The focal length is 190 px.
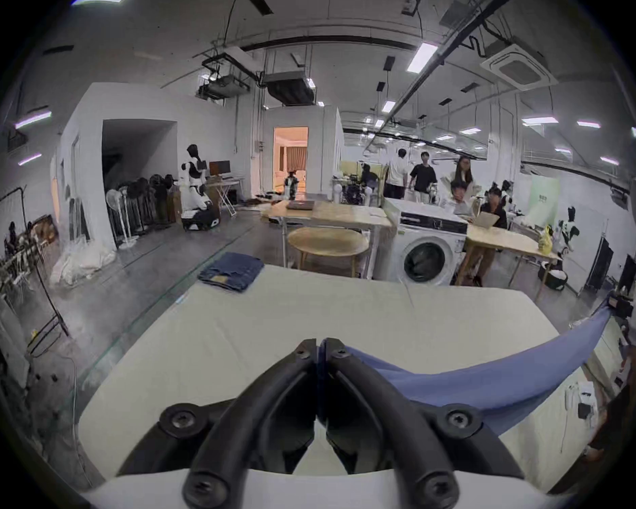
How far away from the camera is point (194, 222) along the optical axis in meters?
2.934

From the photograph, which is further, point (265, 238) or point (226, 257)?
point (265, 238)

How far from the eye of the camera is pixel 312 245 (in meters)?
1.640

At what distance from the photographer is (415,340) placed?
1.895 ft

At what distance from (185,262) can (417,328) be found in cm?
260.0

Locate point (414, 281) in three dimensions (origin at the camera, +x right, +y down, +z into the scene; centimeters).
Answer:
(77.2, 21.4, 140.8)

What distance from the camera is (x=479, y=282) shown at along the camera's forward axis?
1745 mm

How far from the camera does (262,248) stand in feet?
8.690

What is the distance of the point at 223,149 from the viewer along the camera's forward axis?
4675mm

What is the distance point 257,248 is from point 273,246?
9.54 inches

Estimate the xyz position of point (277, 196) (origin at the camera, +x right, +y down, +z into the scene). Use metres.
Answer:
(-0.738, -1.073, 3.389)

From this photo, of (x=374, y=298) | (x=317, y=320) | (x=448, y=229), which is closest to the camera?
(x=317, y=320)

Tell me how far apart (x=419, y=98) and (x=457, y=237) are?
8.708m

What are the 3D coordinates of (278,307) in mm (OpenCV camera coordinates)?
(-150, 202, 708)

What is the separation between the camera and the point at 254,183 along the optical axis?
556.4 cm

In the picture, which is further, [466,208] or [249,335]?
[466,208]

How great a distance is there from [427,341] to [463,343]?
0.518 feet

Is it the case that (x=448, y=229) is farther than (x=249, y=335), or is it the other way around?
(x=448, y=229)

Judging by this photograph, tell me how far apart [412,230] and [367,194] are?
4.796 ft

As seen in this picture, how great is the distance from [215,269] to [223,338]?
40.3 centimetres

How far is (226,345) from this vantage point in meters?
0.512

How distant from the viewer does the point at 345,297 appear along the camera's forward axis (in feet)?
2.639

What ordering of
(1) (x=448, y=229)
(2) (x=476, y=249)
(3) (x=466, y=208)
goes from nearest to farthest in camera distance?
(1) (x=448, y=229) → (2) (x=476, y=249) → (3) (x=466, y=208)
